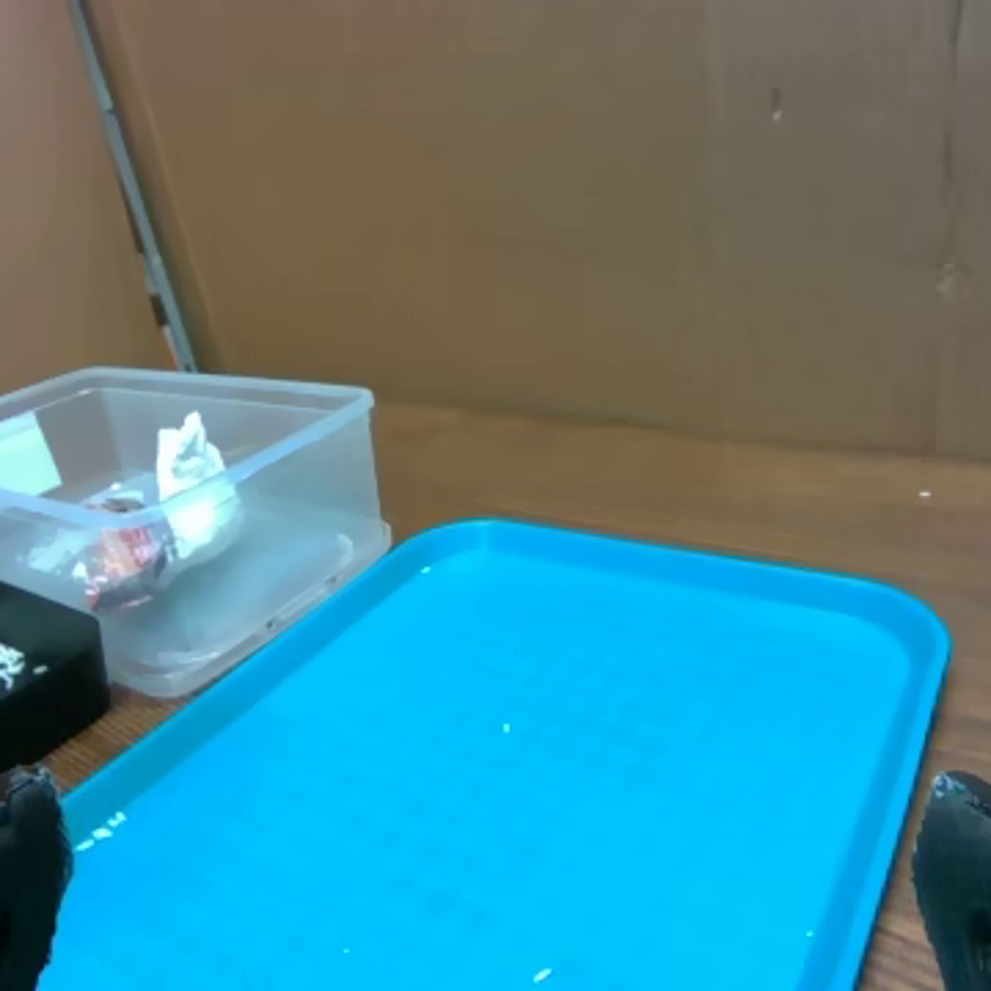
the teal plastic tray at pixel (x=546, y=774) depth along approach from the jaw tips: 0.213 meters
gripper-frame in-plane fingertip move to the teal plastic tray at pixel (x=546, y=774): 0.023 meters to the right, 0.186 meters down
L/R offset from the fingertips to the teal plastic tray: 0.023 meters to the right
